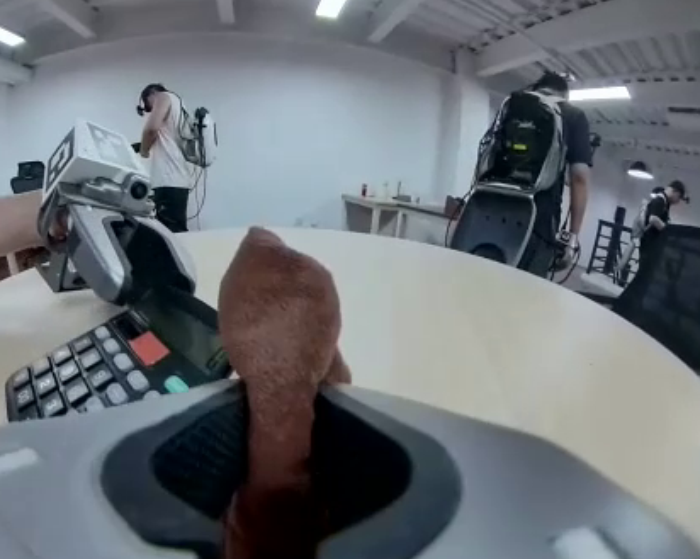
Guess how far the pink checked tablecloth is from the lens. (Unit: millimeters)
I don't see the pink checked tablecloth anywhere in the frame.
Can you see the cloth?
Yes
